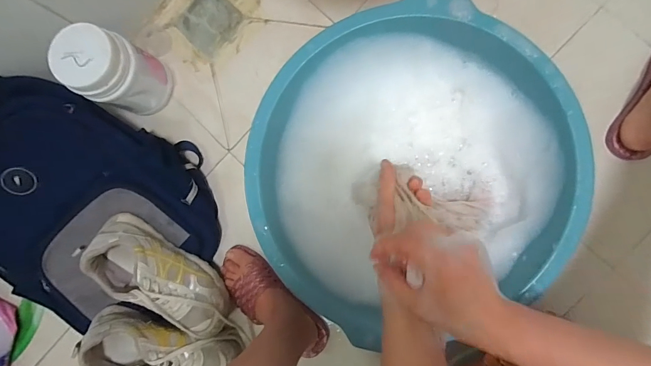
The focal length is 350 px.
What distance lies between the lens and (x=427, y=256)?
0.298 m

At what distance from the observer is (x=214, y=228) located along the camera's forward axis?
63.6 centimetres

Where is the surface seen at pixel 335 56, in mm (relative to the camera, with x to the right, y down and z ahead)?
(12, -161, 443)

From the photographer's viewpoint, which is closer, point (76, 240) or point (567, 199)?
point (567, 199)

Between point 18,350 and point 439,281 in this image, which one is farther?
point 18,350

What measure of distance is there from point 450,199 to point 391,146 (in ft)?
0.365

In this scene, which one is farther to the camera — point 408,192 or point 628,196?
point 628,196

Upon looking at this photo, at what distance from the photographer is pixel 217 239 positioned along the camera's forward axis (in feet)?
2.107

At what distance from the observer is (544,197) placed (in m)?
0.432

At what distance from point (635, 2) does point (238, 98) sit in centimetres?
67.1

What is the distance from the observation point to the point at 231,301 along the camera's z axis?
61.0cm

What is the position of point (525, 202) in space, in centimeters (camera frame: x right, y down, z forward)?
(25.7, 2.5, 44.8)

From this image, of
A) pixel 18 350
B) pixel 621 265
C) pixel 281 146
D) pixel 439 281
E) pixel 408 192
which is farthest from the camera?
pixel 18 350

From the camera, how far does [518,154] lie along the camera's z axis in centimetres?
45.3

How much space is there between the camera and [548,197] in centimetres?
42.8

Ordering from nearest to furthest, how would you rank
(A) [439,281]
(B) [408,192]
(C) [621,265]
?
(A) [439,281]
(B) [408,192]
(C) [621,265]

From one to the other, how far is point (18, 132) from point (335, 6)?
1.853 feet

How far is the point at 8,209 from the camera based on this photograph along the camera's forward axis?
1.907 feet

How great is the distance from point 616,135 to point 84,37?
824mm

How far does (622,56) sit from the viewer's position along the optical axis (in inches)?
22.65

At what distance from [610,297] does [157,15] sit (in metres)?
0.926

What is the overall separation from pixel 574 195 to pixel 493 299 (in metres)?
0.192

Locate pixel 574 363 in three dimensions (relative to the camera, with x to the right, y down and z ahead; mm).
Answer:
(191, 138, 268)
